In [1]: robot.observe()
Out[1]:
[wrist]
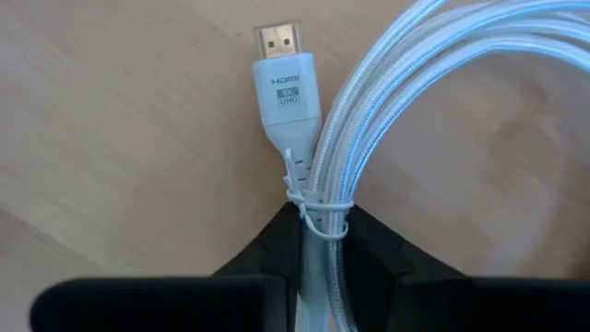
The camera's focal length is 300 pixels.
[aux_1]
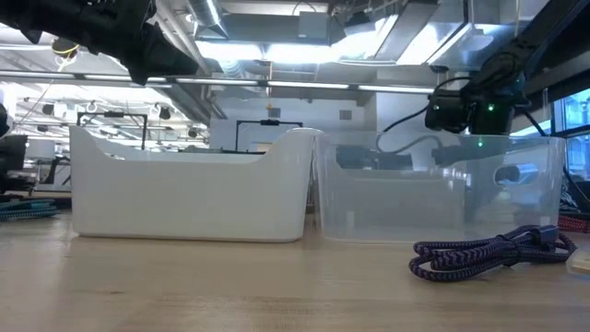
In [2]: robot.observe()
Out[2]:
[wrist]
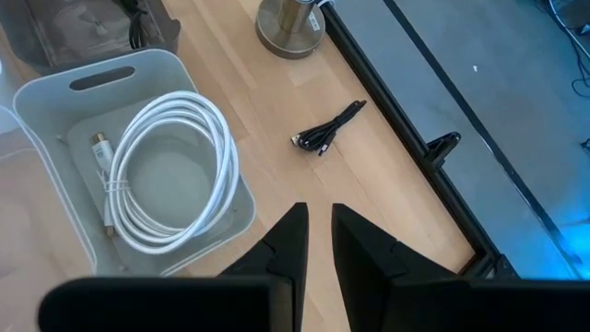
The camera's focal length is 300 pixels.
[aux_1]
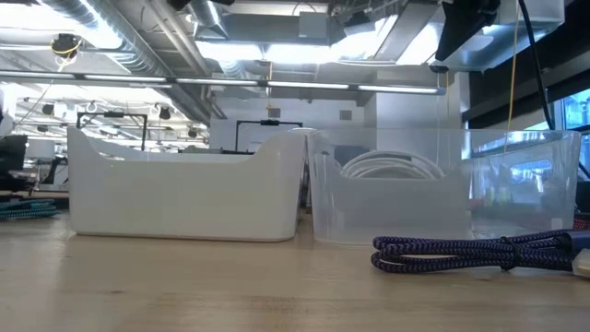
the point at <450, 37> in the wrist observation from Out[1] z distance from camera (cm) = 9.0
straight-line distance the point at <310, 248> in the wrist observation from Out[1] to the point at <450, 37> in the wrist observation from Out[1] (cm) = 7.8
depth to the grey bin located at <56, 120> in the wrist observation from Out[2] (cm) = 28.2
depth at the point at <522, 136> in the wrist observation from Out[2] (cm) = 183.6
